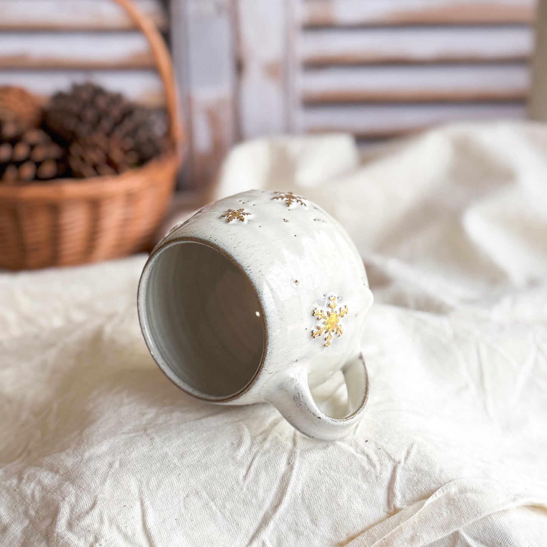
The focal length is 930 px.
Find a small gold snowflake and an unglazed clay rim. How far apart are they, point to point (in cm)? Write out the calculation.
Small gold snowflake: at (329, 321), depth ≈ 40.5 cm
Unglazed clay rim: at (155, 346), depth ≈ 43.3 cm
Offset across the image ≈ 8.1 cm
Depth offset = 43.3 − 40.5 = 2.8 cm
Straight-line distance = √(offset across the image² + depth offset²) = √(8.1² + 2.8²) = 8.6 cm
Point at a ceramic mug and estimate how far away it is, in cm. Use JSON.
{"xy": [259, 308], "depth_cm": 44.5}
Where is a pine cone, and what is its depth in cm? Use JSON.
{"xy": [104, 127], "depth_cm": 70.6}
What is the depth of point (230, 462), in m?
0.410
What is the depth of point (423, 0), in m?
0.905
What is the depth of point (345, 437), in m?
0.419
